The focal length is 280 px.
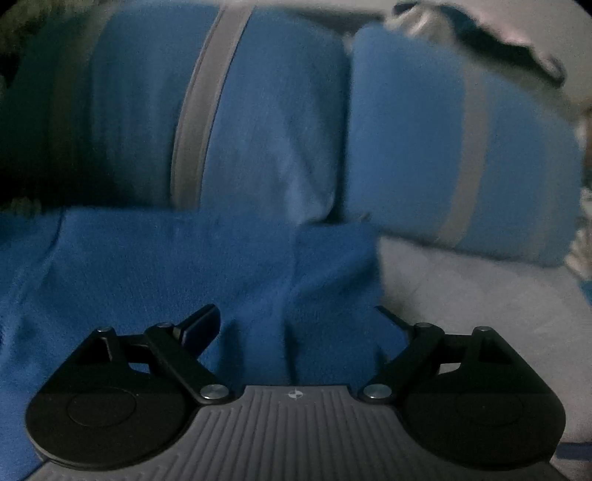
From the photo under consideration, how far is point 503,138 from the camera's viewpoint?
0.33m

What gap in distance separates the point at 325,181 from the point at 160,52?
27.6 centimetres

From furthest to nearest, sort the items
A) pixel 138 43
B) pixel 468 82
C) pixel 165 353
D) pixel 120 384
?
pixel 468 82 > pixel 138 43 > pixel 165 353 > pixel 120 384

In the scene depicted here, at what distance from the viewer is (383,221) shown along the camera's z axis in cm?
37.6

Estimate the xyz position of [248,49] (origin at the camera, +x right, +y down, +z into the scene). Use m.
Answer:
(-0.059, -0.251, 0.273)

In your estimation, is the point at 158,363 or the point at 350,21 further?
the point at 350,21

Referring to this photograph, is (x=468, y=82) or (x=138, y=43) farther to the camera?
(x=468, y=82)

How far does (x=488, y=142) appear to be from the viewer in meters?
0.33

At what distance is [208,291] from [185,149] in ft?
0.66

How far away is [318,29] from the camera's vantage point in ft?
1.03

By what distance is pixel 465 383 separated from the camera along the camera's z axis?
2.22 inches

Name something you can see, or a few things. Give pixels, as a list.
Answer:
- blue fleece garment (207, 266)

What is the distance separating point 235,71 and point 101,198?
0.767 ft

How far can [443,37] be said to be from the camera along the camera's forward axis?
0.36 metres

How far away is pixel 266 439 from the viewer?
4.6 cm

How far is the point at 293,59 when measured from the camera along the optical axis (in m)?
0.29

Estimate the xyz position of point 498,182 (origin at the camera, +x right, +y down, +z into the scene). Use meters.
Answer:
(0.329, -0.111, 0.348)

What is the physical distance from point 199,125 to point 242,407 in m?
0.31
